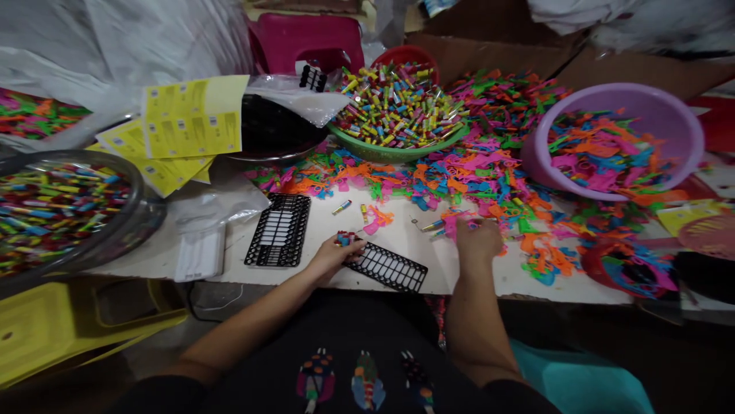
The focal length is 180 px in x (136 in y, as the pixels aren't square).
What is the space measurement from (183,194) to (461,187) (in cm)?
70.0

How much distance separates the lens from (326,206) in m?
0.453

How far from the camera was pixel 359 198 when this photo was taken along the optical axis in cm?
46.3

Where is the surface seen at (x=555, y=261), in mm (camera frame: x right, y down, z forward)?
(455, 166, 421)

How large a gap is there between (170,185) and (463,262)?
0.636m

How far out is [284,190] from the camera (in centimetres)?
45.4

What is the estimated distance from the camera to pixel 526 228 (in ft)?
1.510

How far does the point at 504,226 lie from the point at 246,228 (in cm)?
61.4

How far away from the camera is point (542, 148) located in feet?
1.318

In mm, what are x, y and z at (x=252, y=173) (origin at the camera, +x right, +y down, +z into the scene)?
(-270, -113, 457)

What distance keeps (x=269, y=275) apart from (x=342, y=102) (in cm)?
48.0

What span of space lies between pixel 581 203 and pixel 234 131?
0.897 meters

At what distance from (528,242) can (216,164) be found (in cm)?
83.5

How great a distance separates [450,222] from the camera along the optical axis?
0.419m

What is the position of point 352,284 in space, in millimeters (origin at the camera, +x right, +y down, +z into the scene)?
(-15, 208, 371)

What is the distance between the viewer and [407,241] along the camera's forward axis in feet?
1.394

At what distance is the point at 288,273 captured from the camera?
1.216 ft

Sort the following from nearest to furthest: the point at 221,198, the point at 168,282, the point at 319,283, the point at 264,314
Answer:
1. the point at 264,314
2. the point at 319,283
3. the point at 221,198
4. the point at 168,282

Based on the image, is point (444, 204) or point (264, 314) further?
point (444, 204)

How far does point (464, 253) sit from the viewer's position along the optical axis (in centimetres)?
31.0

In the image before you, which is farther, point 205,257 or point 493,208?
point 493,208

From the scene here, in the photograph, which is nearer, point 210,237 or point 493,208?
point 210,237

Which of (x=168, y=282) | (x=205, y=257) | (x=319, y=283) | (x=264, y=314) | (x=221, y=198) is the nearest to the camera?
(x=264, y=314)
